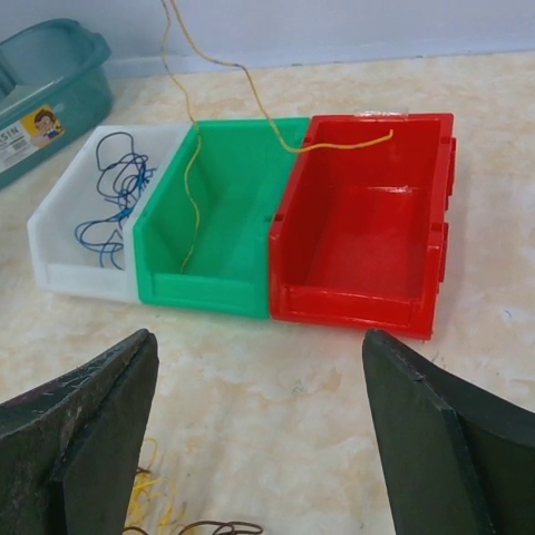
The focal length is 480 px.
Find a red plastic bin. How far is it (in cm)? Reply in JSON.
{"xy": [358, 239], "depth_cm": 43.3}
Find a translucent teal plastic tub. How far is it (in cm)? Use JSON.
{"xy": [22, 110], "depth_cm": 58.9}
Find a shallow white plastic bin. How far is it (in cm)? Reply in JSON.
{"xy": [75, 272], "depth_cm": 44.1}
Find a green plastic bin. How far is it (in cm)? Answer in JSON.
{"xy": [240, 175], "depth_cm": 50.2}
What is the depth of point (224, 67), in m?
0.69
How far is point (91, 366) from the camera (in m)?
0.11
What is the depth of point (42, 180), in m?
0.63
